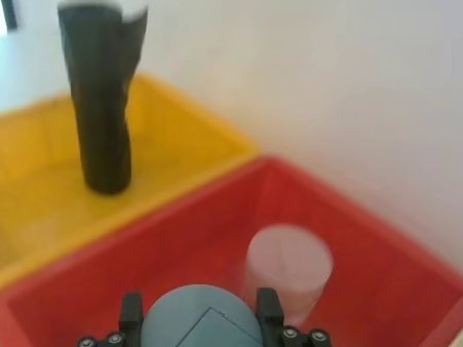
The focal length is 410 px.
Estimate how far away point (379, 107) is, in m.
0.31
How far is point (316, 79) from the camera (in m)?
0.34
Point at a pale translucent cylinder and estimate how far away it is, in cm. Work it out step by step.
Position in the image: (288, 265)
Edges: (247, 248), (323, 290)
Size in the image = sqrt((323 - 247)**2 + (290 - 248)**2) = 87 px
True size ~ 4.8 cm
Depth = focal length * true size / size in the image = 410 * 4.8 / 87 = 22.6 cm
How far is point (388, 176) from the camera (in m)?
0.33
